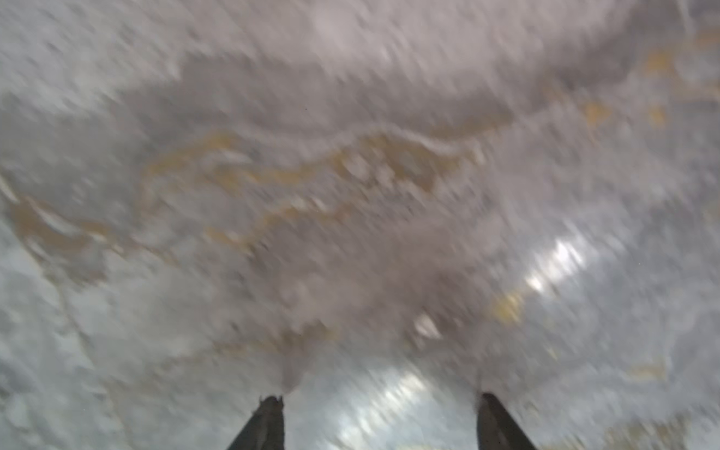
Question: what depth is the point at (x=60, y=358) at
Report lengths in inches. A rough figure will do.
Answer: Approximately 5 in

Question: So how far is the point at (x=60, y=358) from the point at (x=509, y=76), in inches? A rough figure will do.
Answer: Approximately 6 in

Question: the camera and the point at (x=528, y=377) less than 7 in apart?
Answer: Yes

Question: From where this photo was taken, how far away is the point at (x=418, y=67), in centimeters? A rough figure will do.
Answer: Approximately 8 cm

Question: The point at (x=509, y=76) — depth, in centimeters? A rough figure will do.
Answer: Approximately 8 cm

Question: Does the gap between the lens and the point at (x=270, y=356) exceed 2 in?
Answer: Yes

